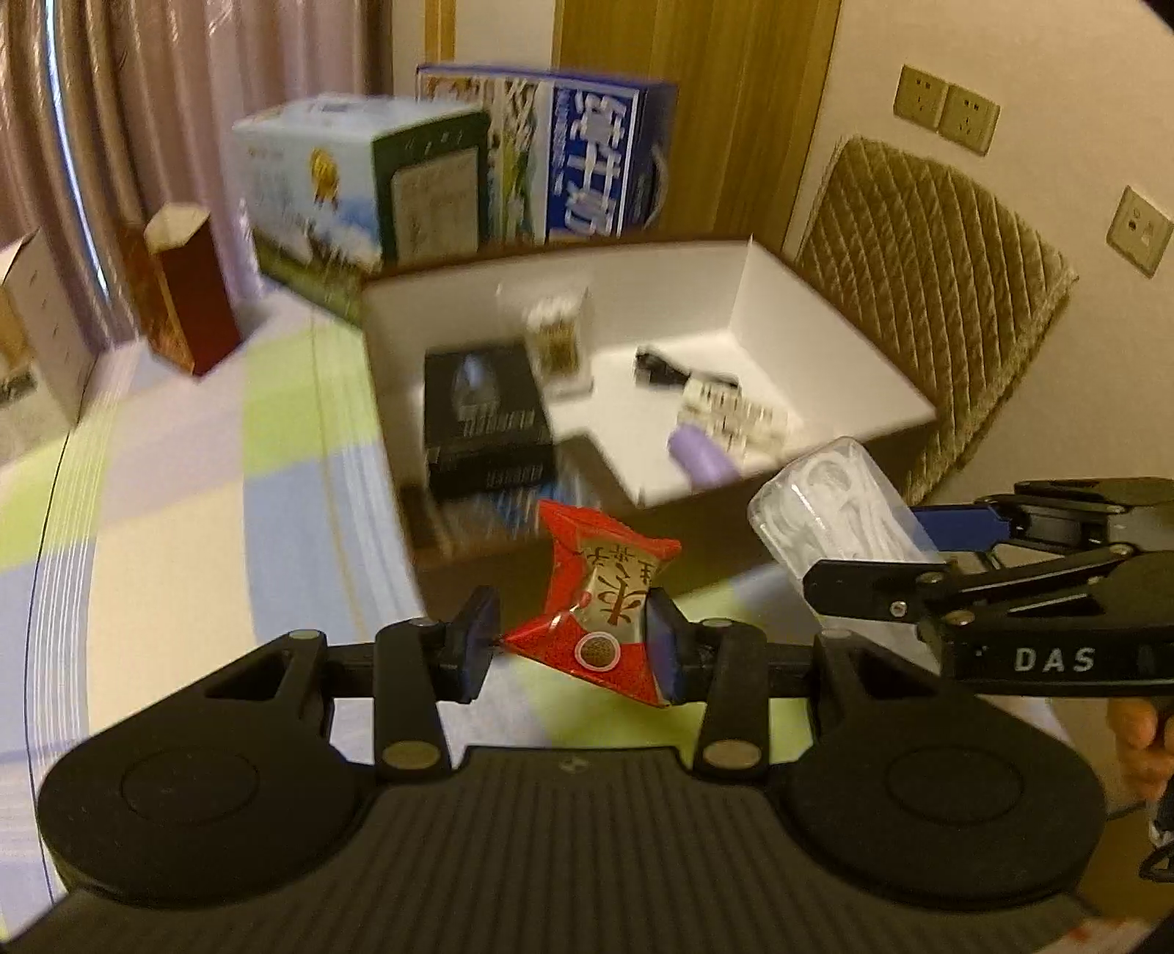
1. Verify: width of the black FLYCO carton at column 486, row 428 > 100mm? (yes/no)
no
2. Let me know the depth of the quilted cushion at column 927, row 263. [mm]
625mm, roughly.
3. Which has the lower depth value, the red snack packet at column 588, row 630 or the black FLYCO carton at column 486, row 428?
It's the red snack packet.
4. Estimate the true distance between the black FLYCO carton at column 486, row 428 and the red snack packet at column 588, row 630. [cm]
It comes to 21.0cm.
